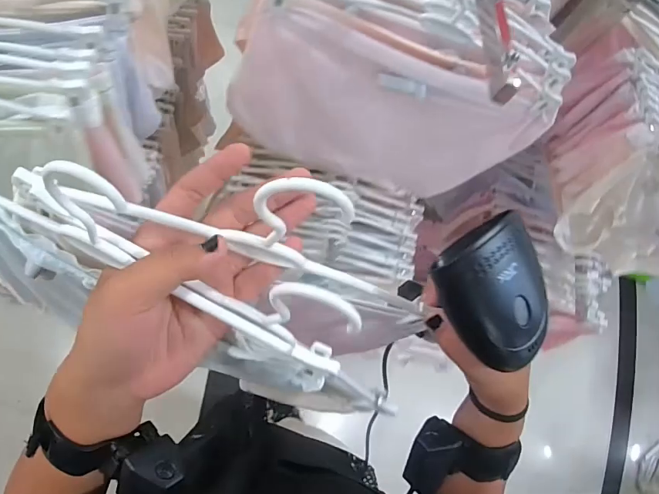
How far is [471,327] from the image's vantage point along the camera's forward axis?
25.2cm

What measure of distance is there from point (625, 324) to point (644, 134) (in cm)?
194.6

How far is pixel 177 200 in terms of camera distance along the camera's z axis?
236 millimetres

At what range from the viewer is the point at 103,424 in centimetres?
22.4

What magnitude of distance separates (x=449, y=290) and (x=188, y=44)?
0.647m

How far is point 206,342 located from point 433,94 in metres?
0.286

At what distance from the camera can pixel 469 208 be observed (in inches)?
31.71

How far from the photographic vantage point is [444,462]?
1.108 ft

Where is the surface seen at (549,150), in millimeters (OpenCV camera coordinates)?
(311, -134, 602)

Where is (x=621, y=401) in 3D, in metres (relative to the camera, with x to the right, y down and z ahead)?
(1.441, 0.695, 1.882)

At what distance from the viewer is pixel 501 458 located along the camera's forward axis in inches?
12.99

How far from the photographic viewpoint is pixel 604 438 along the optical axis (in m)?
1.802

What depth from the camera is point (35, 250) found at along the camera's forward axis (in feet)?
0.798

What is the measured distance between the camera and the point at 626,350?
76.83 inches

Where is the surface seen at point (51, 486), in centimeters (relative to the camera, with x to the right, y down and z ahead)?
(-18.3, 16.4, 25.1)
